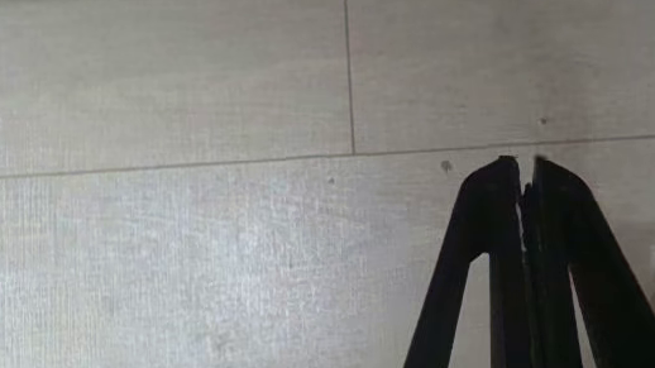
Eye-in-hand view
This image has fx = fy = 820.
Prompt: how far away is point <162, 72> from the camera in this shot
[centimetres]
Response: 61.8

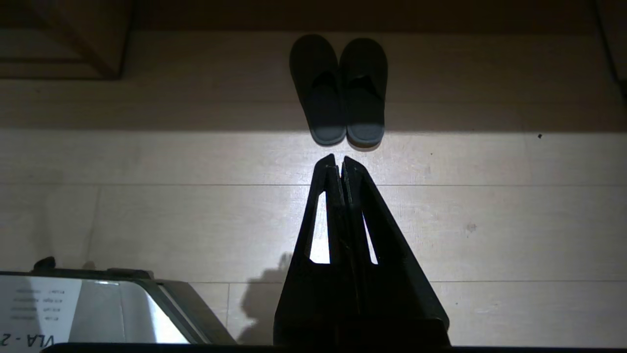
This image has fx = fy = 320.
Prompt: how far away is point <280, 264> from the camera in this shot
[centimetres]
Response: 61.9

